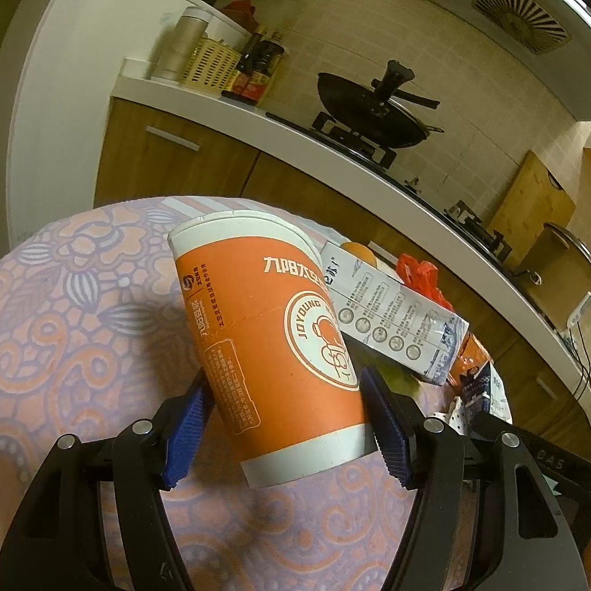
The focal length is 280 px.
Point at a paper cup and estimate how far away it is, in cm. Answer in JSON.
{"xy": [271, 345], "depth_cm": 9.5}
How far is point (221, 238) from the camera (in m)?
0.110
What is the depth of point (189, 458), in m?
0.079
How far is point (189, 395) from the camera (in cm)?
9.2
